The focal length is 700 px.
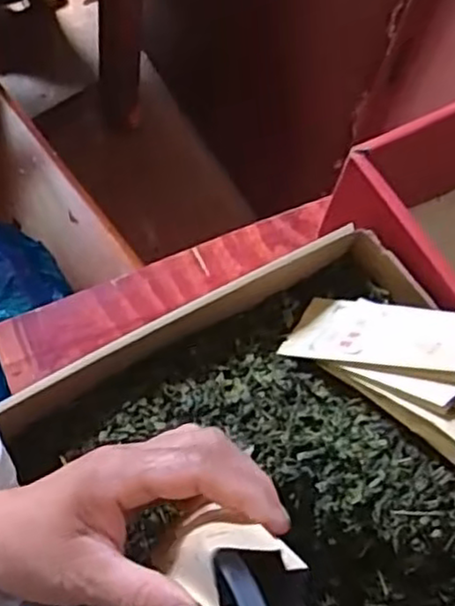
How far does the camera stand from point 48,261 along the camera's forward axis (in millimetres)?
630

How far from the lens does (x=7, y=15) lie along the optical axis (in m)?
1.471

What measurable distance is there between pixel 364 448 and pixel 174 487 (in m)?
0.136

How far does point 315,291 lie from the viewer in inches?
18.46

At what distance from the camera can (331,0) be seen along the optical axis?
100.7 cm

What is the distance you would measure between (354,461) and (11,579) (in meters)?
0.190

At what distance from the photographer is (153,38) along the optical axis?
4.109 feet

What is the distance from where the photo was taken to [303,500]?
0.381 meters

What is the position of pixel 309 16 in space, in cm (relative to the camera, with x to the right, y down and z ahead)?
(10.4, -38.0, 104.5)

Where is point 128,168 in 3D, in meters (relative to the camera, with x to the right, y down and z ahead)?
(-0.190, -0.241, 1.344)

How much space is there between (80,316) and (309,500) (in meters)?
0.213

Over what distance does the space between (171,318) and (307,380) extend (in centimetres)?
9.0

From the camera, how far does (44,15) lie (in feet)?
4.903

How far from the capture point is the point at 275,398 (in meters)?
0.418

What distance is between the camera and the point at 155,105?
1298 mm

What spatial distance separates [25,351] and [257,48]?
0.792 meters

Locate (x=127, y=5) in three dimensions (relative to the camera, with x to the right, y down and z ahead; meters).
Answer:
(-0.175, -0.486, 1.248)
